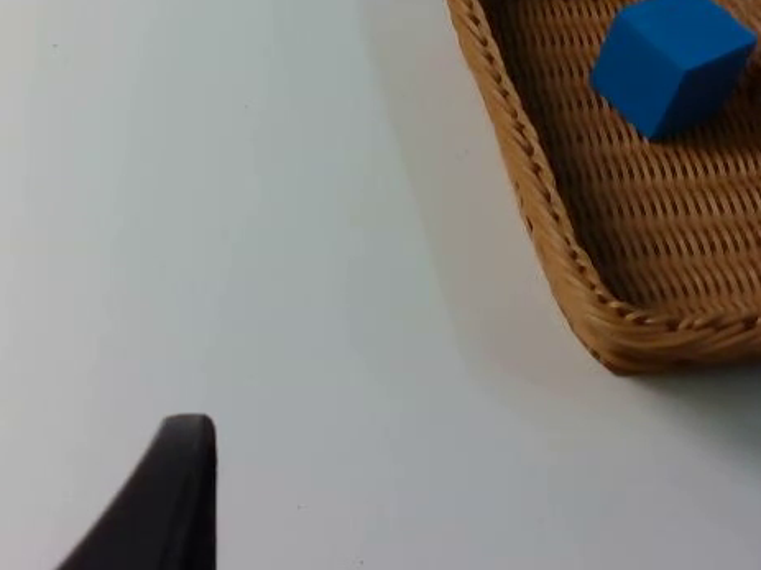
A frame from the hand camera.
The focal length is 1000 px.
**Set the gripper width for the blue cube: how wide is it, in centimetres? Number only.**
7.3

**how far is it the basket located at (521,160) to the blue cube located at (669,58)
Report lengths in centimetres. Number only.**
10.3

**Camera distance of the basket, in centimetres? Number only.**
44.7

